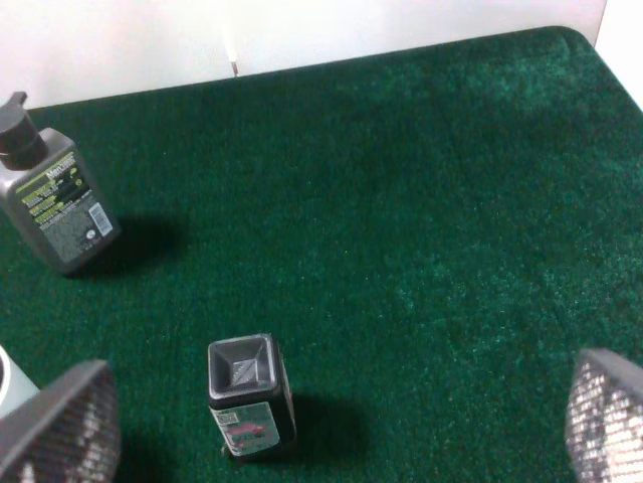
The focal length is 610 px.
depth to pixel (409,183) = 21 inches
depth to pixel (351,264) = 19 inches
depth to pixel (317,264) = 19 inches
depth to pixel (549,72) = 25 inches
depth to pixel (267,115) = 24 inches
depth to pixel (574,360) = 16 inches
